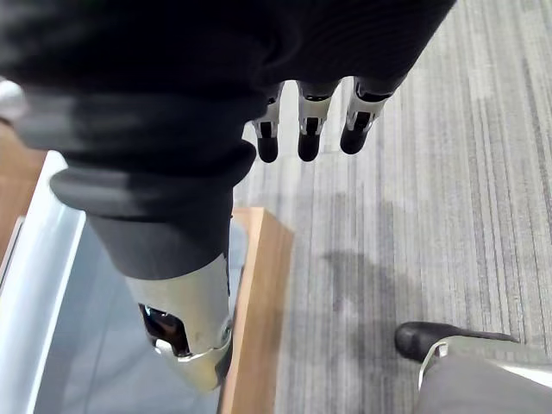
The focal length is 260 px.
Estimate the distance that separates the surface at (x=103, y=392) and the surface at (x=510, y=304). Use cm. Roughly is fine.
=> 60 cm
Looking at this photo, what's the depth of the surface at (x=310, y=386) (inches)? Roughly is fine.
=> 21 in
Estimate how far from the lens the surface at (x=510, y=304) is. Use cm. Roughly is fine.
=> 45 cm
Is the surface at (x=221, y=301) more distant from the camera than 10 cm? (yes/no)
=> No
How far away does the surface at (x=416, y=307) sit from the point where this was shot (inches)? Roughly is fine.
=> 20 in
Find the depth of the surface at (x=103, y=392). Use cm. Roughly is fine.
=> 18 cm
